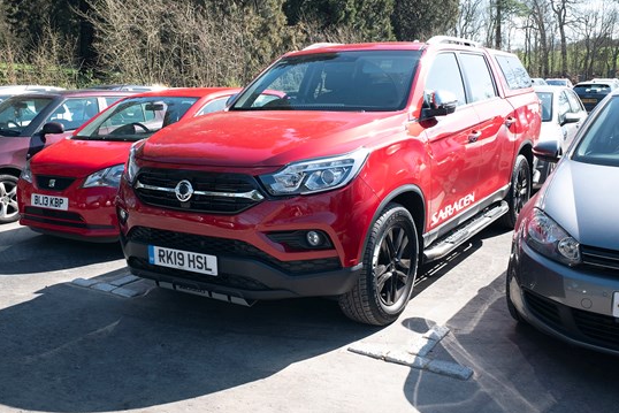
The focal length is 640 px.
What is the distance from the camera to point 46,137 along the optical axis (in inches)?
310

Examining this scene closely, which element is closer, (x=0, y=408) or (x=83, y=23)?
(x=0, y=408)

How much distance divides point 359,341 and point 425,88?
6.48 feet

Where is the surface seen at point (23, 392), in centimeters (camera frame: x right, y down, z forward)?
(-155, 101, 346)

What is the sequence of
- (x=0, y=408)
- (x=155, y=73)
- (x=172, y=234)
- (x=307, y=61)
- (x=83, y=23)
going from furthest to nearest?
1. (x=83, y=23)
2. (x=155, y=73)
3. (x=307, y=61)
4. (x=172, y=234)
5. (x=0, y=408)

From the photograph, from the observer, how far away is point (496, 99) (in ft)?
20.8

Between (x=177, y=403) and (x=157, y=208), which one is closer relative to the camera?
(x=177, y=403)

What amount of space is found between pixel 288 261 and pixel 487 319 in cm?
167

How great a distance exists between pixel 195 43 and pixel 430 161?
50.5 ft

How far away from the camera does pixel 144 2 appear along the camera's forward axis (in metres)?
18.8

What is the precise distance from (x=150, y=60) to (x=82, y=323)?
48.1ft

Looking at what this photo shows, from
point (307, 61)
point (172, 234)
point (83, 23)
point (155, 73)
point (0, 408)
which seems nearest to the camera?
point (0, 408)

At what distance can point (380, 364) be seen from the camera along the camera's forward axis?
3864mm

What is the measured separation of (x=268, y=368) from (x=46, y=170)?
140 inches

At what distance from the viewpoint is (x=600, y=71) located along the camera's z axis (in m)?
55.5

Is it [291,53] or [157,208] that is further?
[291,53]

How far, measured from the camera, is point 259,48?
27856 millimetres

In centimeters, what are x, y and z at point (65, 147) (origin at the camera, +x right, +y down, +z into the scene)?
(-251, -60, 654)

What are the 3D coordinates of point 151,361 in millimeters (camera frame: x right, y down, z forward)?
(-954, 936, 3869)

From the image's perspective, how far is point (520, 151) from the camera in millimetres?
6961

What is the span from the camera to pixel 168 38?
18.8m

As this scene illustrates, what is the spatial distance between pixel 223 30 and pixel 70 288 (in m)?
16.5

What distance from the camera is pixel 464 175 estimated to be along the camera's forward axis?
5.34 m
